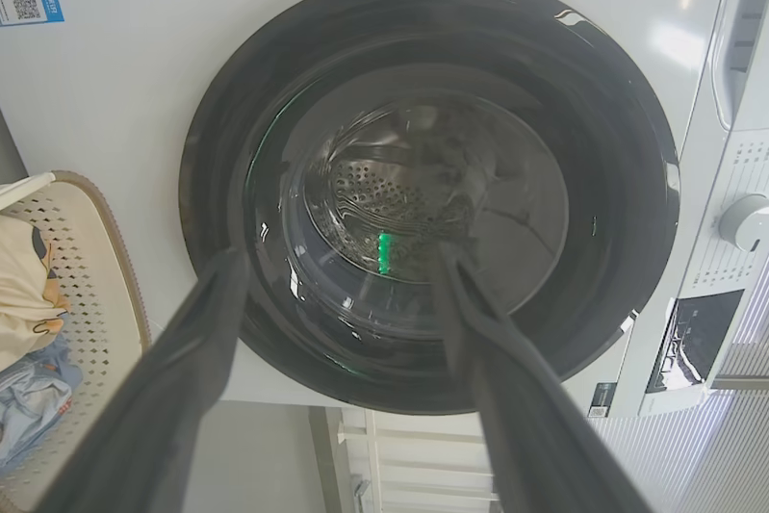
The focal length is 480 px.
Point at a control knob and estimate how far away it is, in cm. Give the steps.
Location: (746, 219)
Opposite edges: (736, 245), (767, 198)
Span in pixels = √((767 - 736)² + (245 - 198)²) = 56 px
Physical span ≈ 5.3 cm
Distance from the camera = focal length × physical span / span in pixels = 480 × 5.3 / 56 = 45.4 cm
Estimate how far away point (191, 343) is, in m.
0.08
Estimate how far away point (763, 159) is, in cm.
43.8
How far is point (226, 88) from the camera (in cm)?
42.2
